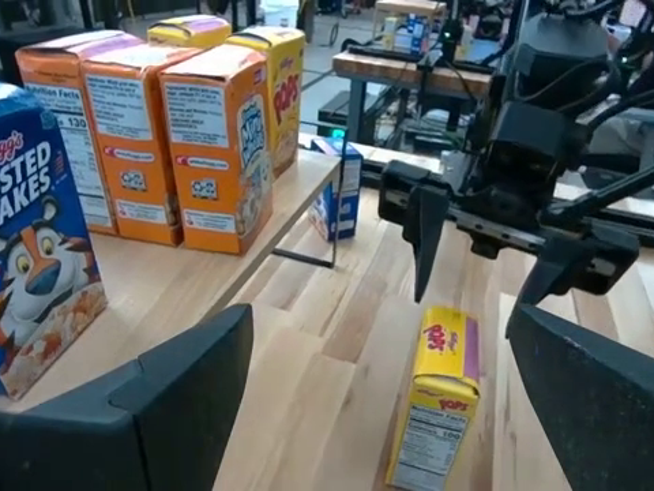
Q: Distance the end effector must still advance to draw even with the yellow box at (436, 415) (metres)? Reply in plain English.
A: Measured along the approach axis, the fingertips are short of the yellow box at (436, 415) by 0.128 metres.
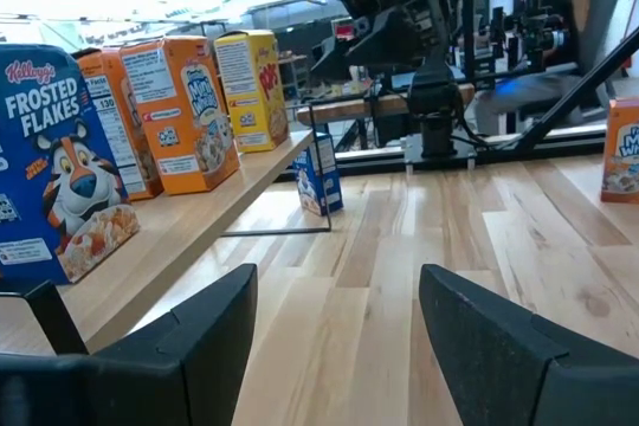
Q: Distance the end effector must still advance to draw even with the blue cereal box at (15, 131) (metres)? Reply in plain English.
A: Measured along the approach axis, the fingertips are short of the blue cereal box at (15, 131) by 0.088 metres.
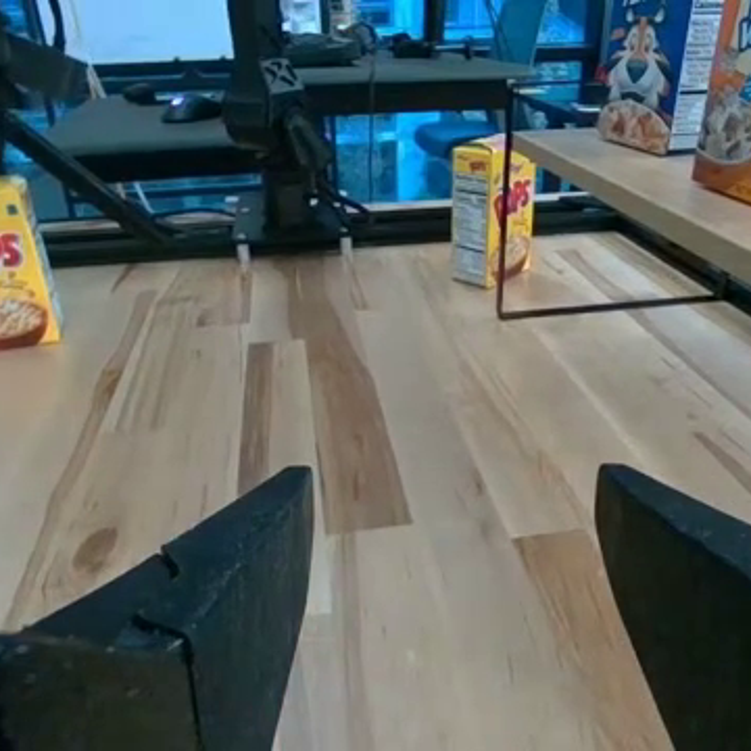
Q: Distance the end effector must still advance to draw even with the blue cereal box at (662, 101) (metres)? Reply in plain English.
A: Measured along the approach axis, the fingertips are short of the blue cereal box at (662, 101) by 0.326 metres.
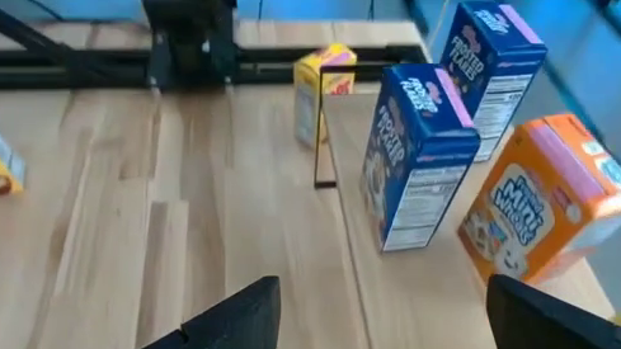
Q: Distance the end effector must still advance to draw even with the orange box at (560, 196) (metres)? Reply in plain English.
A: Measured along the approach axis, the fingertips are short of the orange box at (560, 196) by 0.126 metres.
